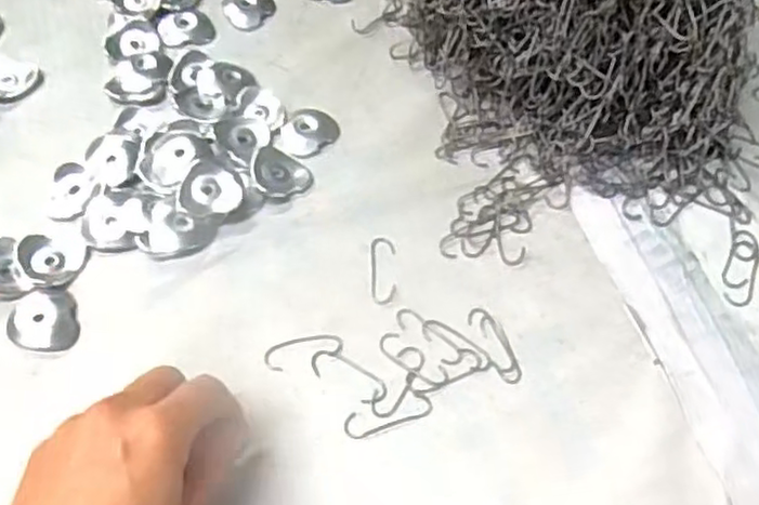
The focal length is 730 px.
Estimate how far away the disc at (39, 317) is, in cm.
39.4
